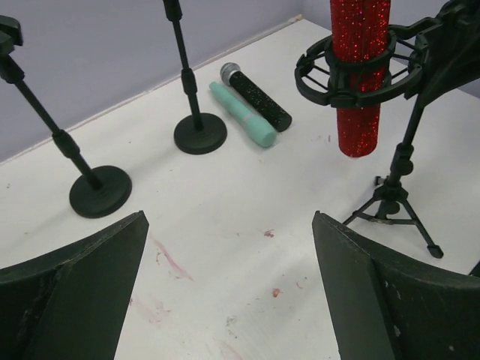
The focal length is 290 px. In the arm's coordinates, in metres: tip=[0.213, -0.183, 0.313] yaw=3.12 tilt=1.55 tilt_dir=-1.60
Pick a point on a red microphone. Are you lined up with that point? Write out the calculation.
Red microphone: at (358, 20)
Going straight down, the gripper lands at: (252, 340)
Offset right in the image ≈ 0.093 m
Offset up in the image ≈ 0.141 m
Image right, in the arm's axes = (cos(yaw), sin(yaw)) = (cos(3.12), sin(3.12)) = (-1.000, 0.022)
Image up, in the arm's axes = (-sin(yaw), cos(yaw)) = (-0.022, -1.000)
Move = offset right · image right + offset up · image up = 0.093 · (-1.000, 0.022) + 0.141 · (-0.022, -1.000) = (-0.096, -0.139) m
Goal = tip + move = (0.213, -0.183) + (-0.096, -0.139) = (0.117, -0.322) m
Distance to move = √((-0.096)² + (-0.139)²) = 0.169 m
Lined up (within 0.02 m)? 0.169 ≥ 0.02, so no
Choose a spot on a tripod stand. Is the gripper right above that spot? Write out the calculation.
Tripod stand: at (391, 194)
Going straight down, the gripper lands at: (252, 340)
Offset right in the image ≈ 0.200 m
Offset up in the image ≈ 0.160 m
Image right, in the arm's axes = (cos(yaw), sin(yaw)) = (cos(3.12), sin(3.12)) = (-1.000, 0.022)
Image up, in the arm's axes = (-sin(yaw), cos(yaw)) = (-0.022, -1.000)
Move = offset right · image right + offset up · image up = 0.200 · (-1.000, 0.022) + 0.160 · (-0.022, -1.000) = (-0.204, -0.156) m
Goal = tip + move = (0.213, -0.183) + (-0.204, -0.156) = (0.009, -0.339) m
Distance to move = √((-0.204)² + (-0.156)²) = 0.257 m
Lined up (within 0.02 m)? 0.257 ≥ 0.02, so no
